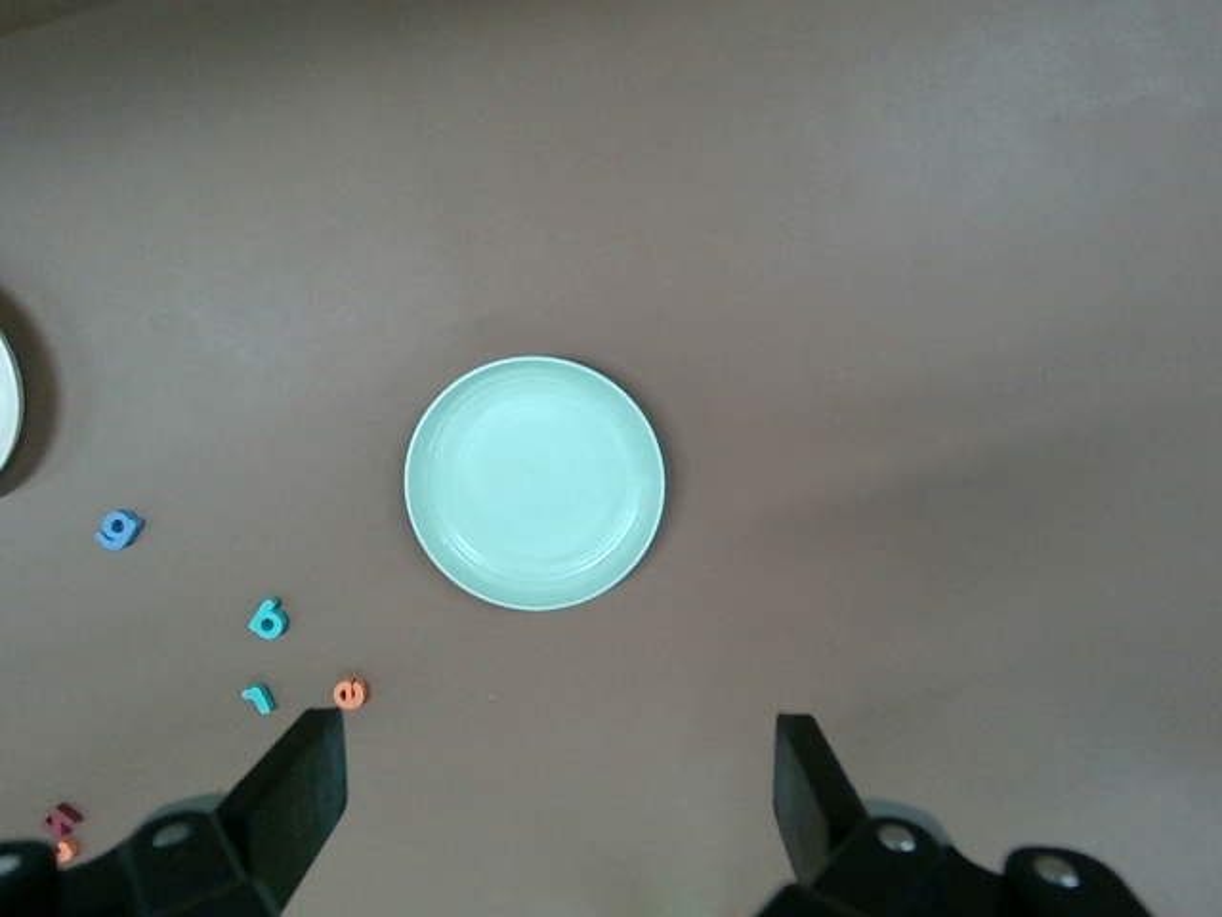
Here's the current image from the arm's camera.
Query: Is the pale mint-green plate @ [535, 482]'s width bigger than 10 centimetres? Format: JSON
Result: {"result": true}
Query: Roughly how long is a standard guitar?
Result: A standard full-size guitar is about one metre long.
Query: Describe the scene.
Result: A round mint-green plate sits on a plain grey-brown surface, with part of a pale round object at the left edge. Several small, colourful letter- or number-shaped pieces are scattered at the lower left. Two black gripper fingers reach in from the bottom.
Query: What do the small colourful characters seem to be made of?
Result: They look like plastic or foam.
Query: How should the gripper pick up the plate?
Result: Grasp it gently by the rim and keep it level while lifting.
